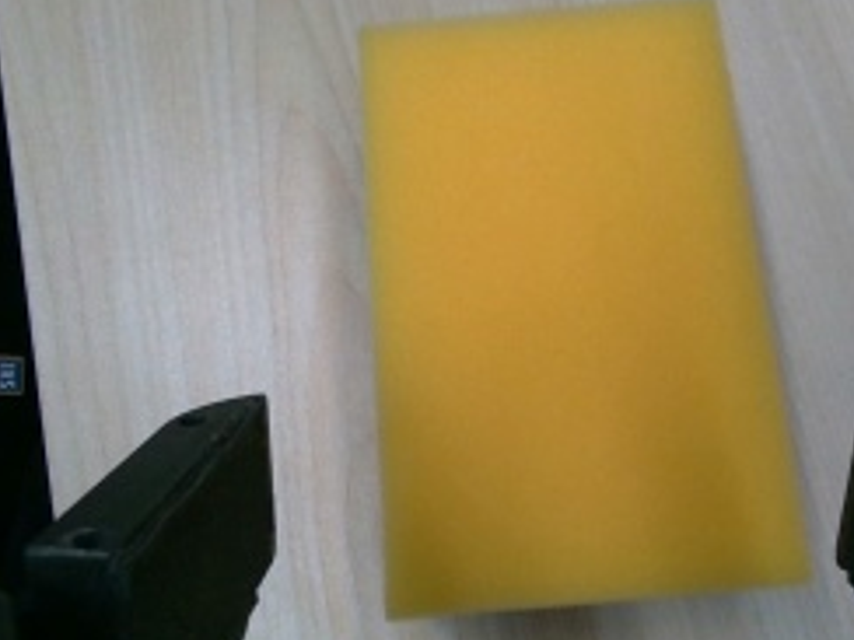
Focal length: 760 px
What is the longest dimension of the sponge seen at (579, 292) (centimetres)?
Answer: 10.9 centimetres
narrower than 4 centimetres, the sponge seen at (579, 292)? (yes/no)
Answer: no
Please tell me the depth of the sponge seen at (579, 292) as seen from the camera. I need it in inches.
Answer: 5.2 inches
